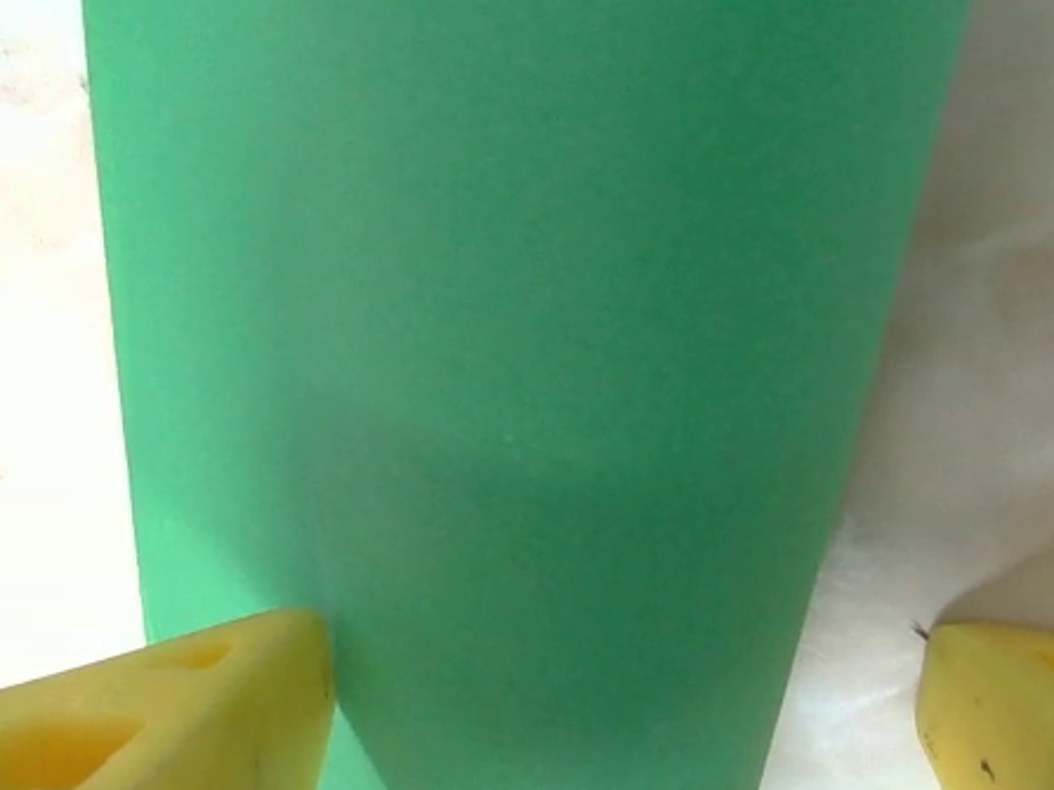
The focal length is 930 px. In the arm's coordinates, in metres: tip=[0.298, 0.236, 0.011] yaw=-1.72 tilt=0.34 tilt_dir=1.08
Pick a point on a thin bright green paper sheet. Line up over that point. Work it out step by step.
Thin bright green paper sheet: pixel (519, 55)
Spot straight below the gripper: (639, 652)
Error right in the image ≈ -0.009 m
Error up in the image ≈ 0.058 m
Image right, in the arm's axes = (cos(yaw), sin(yaw)) = (cos(-1.72), sin(-1.72)) = (-0.149, -0.989)
Image up, in the arm's axes = (-sin(yaw), cos(yaw)) = (0.989, -0.149)
Move = error right × image right + error up × image up = -0.009 × (-0.149, -0.989) + 0.058 × (0.989, -0.149) = (0.059, 0.000) m
Target = tip + move = (0.298, 0.236) + (0.059, 0.000) = (0.357, 0.236) m
Length of the move = √(0.059² + 0.000²) = 0.059 m
Lined up before moving (within 0.02 m)? 0.059 ≥ 0.02, so no
